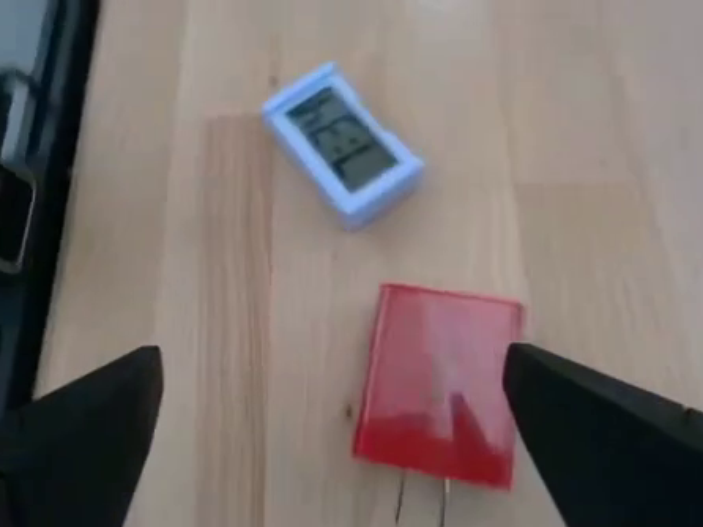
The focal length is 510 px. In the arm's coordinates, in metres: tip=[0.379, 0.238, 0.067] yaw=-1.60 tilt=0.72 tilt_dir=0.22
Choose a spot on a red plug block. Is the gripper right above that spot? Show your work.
Red plug block: at (443, 379)
Where the gripper would land: (361, 397)
Error right in the image ≈ 0.024 m
Error up in the image ≈ 0.005 m
Image right, in the arm's axes = (cos(yaw), sin(yaw)) = (cos(-1.60), sin(-1.60)) = (-0.029, -1.000)
Image up, in the arm's axes = (-sin(yaw), cos(yaw)) = (1.000, -0.029)
Move = error right * image right + error up * image up = 0.024 * (-0.029, -1.000) + 0.005 * (1.000, -0.029) = (0.004, -0.024) m
Goal = tip + move = (0.379, 0.238) + (0.004, -0.024) = (0.383, 0.214) m
Length of the move = sqrt(0.004^2 + (-0.024)^2) = 0.024 m
Lined up (within 0.02 m)? 0.024 >= 0.02, so no
